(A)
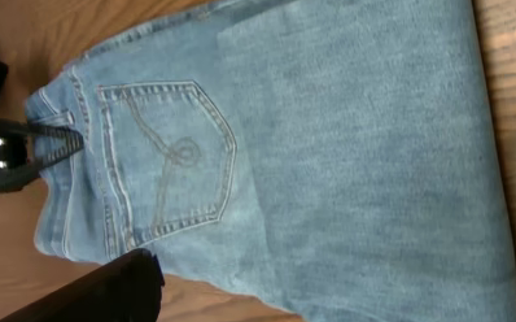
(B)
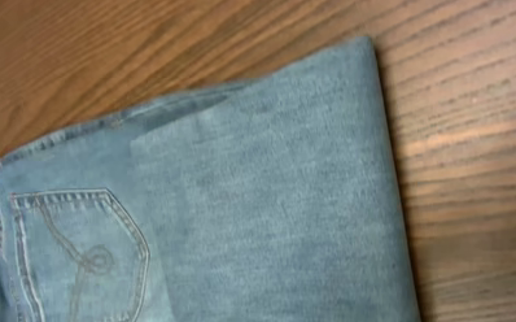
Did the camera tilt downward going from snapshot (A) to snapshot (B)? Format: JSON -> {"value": "no"}
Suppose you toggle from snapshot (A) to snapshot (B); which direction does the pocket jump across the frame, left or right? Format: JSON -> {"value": "left"}
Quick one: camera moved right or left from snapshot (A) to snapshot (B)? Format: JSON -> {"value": "right"}
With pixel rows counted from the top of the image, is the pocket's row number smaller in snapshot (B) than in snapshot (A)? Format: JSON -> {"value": "no"}
